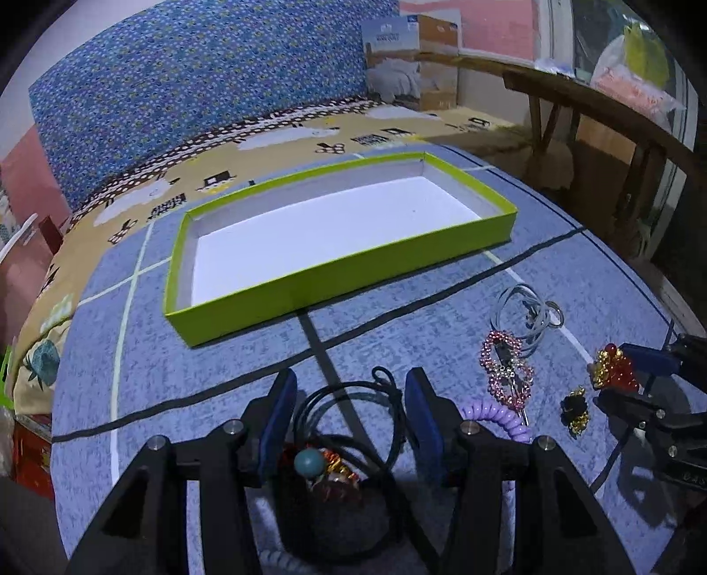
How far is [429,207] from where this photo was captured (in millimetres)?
249

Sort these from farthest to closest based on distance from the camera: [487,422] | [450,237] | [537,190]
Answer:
[537,190] > [450,237] > [487,422]

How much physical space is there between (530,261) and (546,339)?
0.08 metres

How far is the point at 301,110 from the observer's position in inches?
40.59

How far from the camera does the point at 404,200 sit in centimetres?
26.0

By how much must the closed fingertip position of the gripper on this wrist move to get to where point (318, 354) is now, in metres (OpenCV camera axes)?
(-0.017, -0.006, 0.021)

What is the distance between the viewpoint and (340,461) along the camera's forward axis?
0.342ft

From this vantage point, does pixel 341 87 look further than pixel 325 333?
Yes

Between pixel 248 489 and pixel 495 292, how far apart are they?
193mm

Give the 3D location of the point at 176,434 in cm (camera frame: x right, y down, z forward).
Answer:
(-10.0, 7.5, 11.9)

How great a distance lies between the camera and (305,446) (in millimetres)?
109

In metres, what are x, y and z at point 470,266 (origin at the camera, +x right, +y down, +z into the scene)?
(0.092, -0.029, 0.192)

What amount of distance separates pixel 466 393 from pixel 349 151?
24.37 inches

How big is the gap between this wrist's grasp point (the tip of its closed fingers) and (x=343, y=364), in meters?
0.02

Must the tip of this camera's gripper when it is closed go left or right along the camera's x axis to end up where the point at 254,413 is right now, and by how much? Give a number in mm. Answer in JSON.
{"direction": "left", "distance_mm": 33}

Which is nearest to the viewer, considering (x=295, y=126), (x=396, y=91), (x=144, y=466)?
(x=144, y=466)

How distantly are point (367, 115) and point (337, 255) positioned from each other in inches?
41.23

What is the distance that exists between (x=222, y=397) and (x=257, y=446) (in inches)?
3.15

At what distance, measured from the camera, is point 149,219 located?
0.46 meters

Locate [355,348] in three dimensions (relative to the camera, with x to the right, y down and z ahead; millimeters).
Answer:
(3, 25, 152)

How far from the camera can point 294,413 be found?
0.419 ft

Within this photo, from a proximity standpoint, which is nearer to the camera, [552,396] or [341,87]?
[552,396]

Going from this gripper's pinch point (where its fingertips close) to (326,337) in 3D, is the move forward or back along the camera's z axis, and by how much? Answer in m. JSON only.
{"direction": "forward", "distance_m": 0.028}

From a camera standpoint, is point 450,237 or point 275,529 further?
point 450,237

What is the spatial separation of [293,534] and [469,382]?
0.379ft

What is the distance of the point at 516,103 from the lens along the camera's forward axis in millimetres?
808

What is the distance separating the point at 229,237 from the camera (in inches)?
9.49
